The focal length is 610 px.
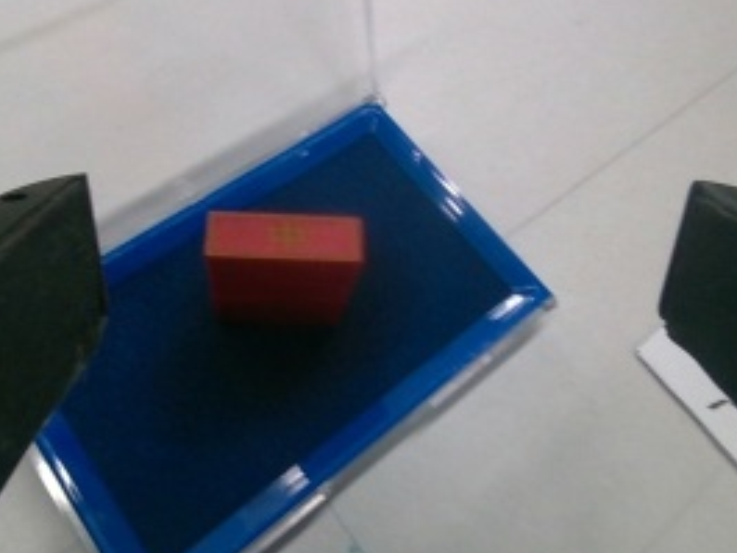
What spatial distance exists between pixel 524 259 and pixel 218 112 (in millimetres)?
113

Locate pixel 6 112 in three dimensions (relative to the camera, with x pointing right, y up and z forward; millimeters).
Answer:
(-117, 53, 187)

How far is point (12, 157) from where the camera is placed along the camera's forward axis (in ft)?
0.597

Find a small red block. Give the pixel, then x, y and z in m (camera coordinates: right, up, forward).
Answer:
(285, 262), at (-0.018, 0.003, 0.126)

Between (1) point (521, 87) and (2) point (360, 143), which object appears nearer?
(2) point (360, 143)

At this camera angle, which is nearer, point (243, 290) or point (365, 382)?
point (243, 290)

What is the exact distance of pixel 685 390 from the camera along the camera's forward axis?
188 mm

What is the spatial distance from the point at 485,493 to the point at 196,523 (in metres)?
0.077

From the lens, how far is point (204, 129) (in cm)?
19.8

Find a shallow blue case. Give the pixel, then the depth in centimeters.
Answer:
(310, 395), 15.5 centimeters

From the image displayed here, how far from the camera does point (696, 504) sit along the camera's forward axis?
175 mm

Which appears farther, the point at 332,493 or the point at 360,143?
the point at 360,143

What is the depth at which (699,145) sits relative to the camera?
229 millimetres

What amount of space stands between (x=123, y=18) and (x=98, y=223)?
83 millimetres

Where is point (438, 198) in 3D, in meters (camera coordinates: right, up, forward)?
(0.021, 0.024, 0.184)

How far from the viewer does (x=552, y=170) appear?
0.701 feet

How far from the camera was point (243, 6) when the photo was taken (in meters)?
0.221

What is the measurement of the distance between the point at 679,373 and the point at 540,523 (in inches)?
2.58

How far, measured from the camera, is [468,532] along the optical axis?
163mm
